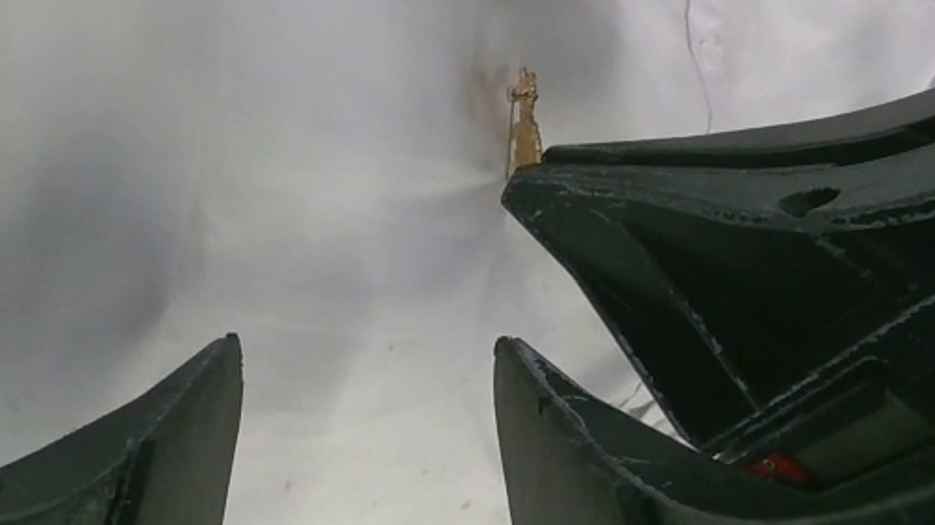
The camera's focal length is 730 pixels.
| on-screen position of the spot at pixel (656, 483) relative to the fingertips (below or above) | below |
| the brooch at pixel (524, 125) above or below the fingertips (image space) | above |
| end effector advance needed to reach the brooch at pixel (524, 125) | 7.7 centimeters |
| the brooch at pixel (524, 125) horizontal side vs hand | right |
